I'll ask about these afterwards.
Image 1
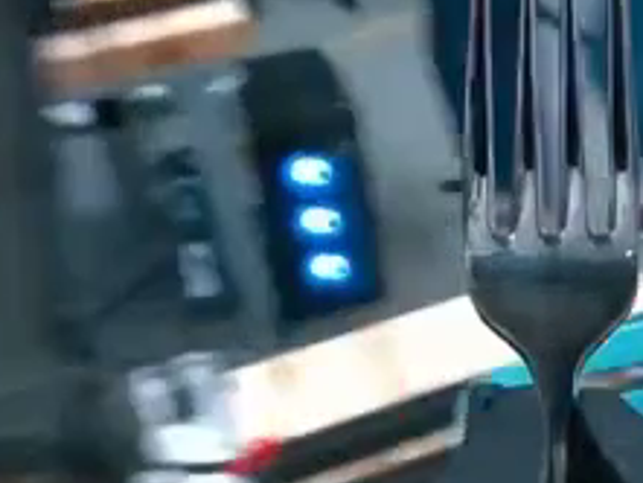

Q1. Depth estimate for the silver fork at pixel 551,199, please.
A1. 0.11 m

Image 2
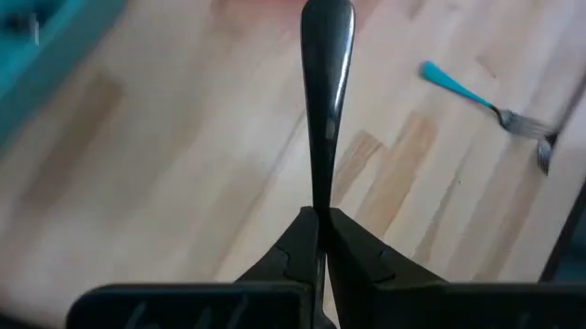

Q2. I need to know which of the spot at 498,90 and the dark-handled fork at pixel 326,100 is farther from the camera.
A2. the spot at 498,90

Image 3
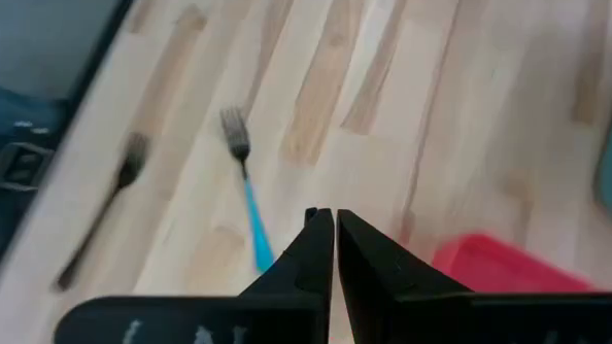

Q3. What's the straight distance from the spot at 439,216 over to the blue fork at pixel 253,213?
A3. 0.19 m

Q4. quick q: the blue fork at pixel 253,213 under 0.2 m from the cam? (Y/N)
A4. N

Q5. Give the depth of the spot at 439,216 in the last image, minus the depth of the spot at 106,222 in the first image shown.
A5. -2.07 m

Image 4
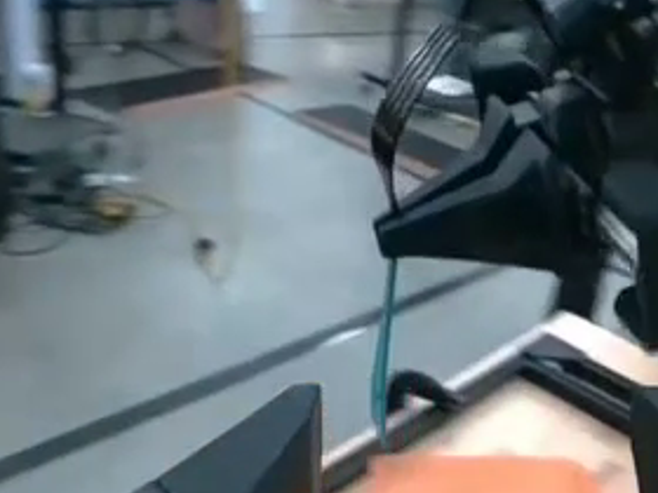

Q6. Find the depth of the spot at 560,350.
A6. 0.86 m

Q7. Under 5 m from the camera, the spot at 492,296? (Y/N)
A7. Y

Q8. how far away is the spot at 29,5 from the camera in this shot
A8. 3.43 m

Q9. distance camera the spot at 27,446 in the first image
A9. 0.48 m

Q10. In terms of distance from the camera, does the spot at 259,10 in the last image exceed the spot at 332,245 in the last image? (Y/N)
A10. Y

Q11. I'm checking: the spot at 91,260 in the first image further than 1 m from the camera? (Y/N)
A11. Y

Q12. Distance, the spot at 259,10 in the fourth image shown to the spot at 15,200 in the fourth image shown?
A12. 3.39 m

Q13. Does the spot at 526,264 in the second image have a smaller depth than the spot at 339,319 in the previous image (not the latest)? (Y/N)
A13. N

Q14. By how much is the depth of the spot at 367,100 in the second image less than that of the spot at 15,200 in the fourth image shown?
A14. 2.73 m

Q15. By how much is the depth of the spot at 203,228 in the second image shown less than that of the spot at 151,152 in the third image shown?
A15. 0.09 m

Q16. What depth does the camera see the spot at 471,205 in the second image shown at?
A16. 0.34 m

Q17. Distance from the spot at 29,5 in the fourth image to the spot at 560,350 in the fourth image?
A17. 3.20 m

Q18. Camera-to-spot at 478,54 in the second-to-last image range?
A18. 0.37 m

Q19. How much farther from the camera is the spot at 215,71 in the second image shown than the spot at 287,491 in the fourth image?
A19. 0.18 m

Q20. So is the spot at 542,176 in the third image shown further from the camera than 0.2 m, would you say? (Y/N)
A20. Y

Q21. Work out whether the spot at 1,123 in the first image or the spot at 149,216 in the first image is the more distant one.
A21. the spot at 149,216 in the first image

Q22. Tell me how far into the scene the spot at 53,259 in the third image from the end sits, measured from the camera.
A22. 0.24 m

